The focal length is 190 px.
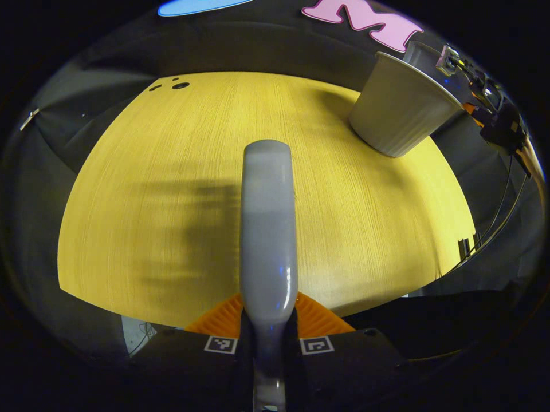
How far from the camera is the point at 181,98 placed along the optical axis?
0.35 meters

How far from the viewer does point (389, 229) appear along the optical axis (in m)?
0.27

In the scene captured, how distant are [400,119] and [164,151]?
0.44 meters

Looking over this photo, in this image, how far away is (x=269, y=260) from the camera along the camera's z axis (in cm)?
10.8

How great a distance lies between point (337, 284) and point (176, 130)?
1.321ft

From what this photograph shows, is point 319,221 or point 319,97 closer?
point 319,221

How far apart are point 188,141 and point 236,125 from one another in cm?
9.7

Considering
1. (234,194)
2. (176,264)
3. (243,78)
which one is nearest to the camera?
(176,264)

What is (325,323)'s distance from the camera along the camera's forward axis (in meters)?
0.09

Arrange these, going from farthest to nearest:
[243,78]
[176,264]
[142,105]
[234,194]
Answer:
[243,78] > [142,105] > [234,194] > [176,264]

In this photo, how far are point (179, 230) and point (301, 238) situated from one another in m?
0.16

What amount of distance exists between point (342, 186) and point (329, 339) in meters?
0.26

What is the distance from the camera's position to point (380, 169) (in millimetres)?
330

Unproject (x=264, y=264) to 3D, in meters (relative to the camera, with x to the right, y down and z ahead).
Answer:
(-0.006, 0.041, 0.107)

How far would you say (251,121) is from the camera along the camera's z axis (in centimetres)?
32.6

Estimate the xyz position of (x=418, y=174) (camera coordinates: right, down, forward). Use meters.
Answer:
(0.369, -0.093, 0.358)

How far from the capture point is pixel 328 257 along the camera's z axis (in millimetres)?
231

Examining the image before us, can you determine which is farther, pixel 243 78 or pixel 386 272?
pixel 243 78

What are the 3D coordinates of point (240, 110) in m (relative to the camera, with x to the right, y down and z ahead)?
(-0.073, -0.234, 0.341)

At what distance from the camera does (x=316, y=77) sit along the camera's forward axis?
1.642 ft

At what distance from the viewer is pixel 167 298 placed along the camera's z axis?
0.17m

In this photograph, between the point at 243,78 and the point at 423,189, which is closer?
the point at 423,189

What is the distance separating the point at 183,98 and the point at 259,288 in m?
0.50
